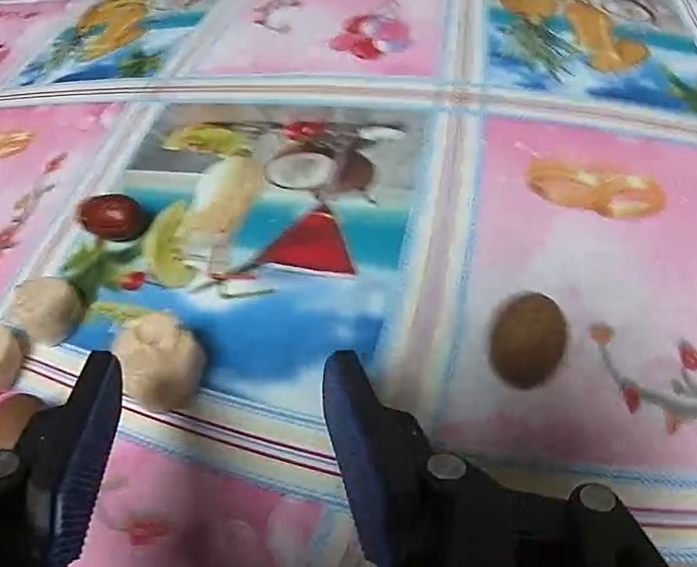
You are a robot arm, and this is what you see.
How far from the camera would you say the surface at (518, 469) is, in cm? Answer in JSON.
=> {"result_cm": 12.1}
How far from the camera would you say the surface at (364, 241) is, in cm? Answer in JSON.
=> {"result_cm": 16.5}
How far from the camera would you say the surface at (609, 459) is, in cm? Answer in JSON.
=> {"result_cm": 11.9}
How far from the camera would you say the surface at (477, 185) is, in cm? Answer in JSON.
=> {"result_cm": 17.2}
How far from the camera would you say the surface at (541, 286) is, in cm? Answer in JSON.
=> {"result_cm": 14.9}
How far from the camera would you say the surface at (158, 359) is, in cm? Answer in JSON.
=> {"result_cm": 13.1}
